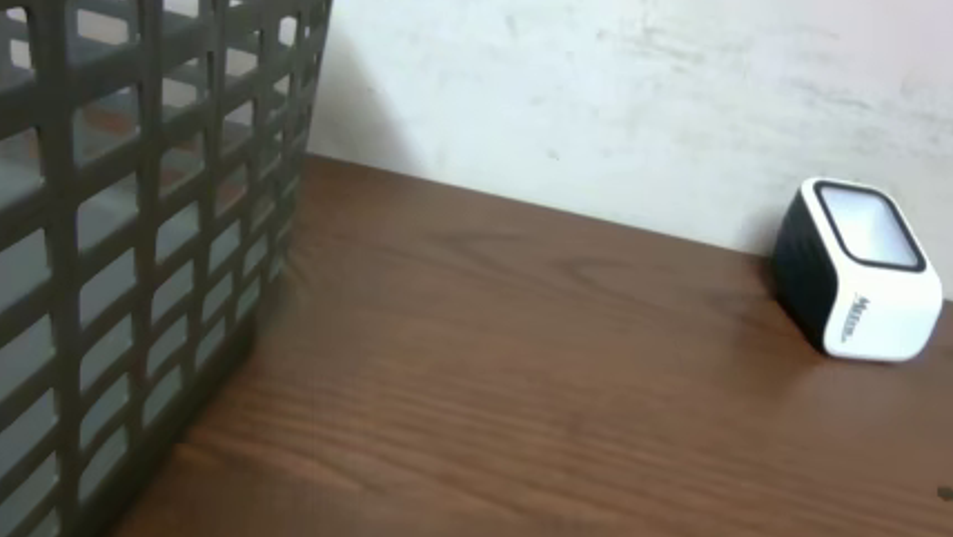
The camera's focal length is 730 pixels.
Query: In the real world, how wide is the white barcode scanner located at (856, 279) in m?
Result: 0.120
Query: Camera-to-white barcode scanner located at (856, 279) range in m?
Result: 0.479
